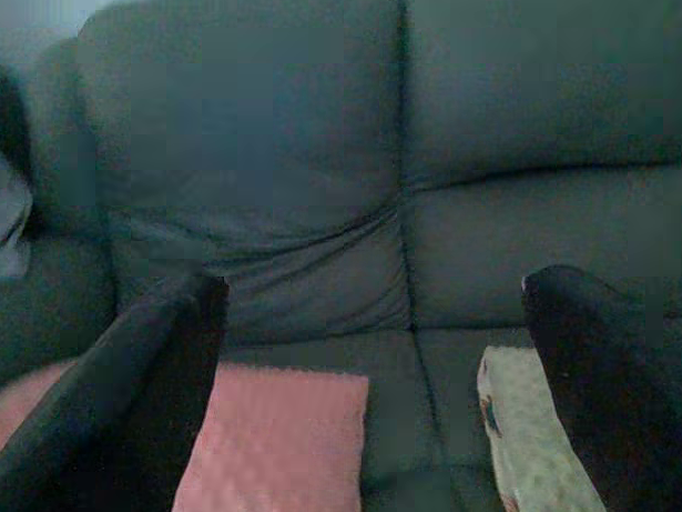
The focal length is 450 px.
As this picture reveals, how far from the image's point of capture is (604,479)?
7.2cm

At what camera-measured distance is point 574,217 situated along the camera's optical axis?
666mm

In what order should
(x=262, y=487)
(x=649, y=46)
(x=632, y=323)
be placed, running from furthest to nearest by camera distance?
(x=649, y=46)
(x=262, y=487)
(x=632, y=323)

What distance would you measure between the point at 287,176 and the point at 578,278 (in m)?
0.598

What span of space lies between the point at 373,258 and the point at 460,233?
0.141 meters

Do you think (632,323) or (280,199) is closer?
(632,323)

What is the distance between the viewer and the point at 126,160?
0.675m

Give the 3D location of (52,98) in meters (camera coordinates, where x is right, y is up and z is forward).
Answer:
(-0.476, 0.260, 0.729)

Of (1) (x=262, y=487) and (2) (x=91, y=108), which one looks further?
(2) (x=91, y=108)

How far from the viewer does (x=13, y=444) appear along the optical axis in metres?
0.056

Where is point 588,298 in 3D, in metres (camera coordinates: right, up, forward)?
(0.045, -0.008, 0.080)

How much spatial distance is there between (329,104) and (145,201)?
1.037 feet

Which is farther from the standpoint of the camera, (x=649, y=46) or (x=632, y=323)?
(x=649, y=46)

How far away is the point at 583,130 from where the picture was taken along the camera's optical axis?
2.130 feet

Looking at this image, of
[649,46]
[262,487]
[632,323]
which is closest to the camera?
[632,323]

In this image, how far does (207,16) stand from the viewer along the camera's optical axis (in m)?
0.623

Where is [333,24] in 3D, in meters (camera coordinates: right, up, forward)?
(-0.011, 0.324, 0.619)

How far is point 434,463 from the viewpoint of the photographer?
0.473 meters

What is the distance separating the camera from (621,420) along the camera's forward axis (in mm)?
67

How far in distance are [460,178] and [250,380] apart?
446 millimetres

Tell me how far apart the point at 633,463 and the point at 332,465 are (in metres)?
0.370

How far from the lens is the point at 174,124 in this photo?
64.2 centimetres

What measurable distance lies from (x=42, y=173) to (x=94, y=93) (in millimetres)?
193
